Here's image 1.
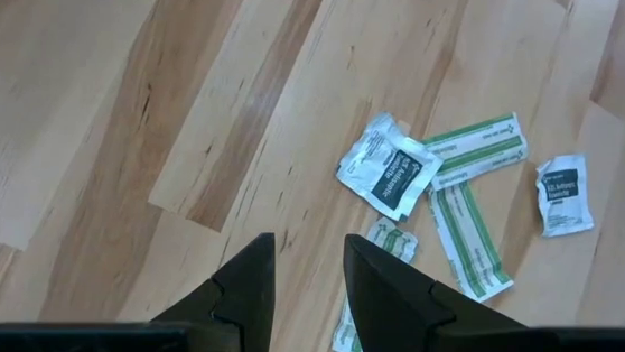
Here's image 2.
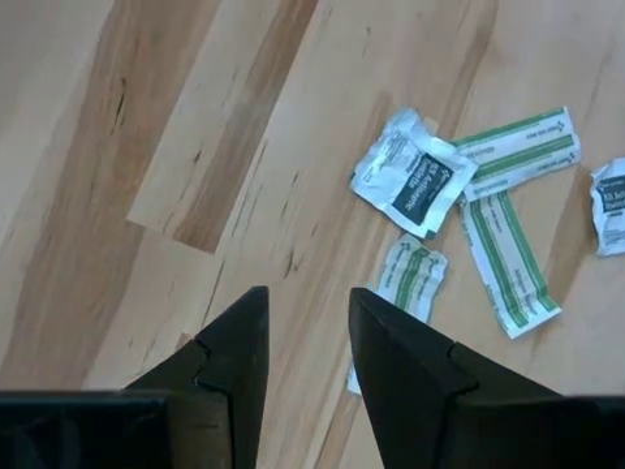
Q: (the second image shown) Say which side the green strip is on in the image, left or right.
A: right
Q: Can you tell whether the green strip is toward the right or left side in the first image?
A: right
